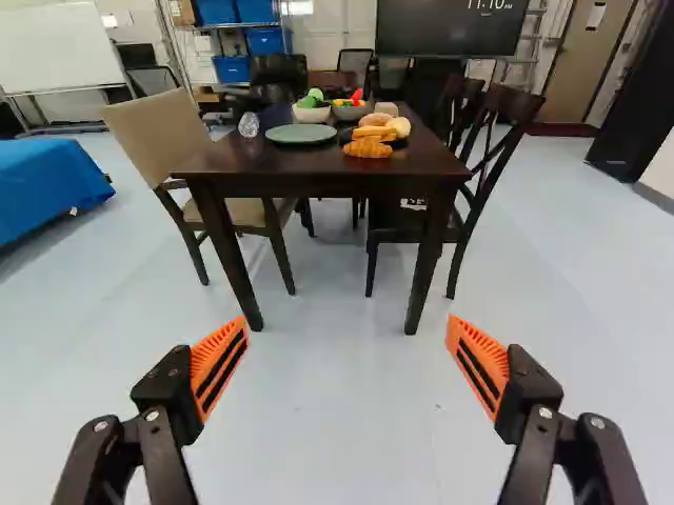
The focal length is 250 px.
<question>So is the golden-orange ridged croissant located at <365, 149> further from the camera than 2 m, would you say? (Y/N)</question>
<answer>N.</answer>
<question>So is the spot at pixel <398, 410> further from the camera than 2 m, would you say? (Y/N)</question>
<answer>N.</answer>
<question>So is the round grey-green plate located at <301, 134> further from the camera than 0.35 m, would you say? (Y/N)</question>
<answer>Y.</answer>
